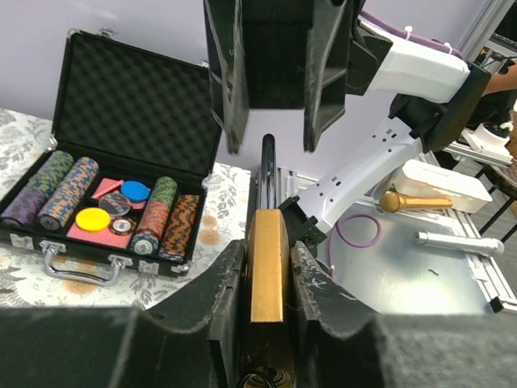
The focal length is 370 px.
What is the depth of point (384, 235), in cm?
82.5
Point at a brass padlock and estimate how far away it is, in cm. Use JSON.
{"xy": [268, 263], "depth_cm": 10.8}
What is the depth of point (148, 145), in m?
0.70
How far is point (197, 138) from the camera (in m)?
0.71
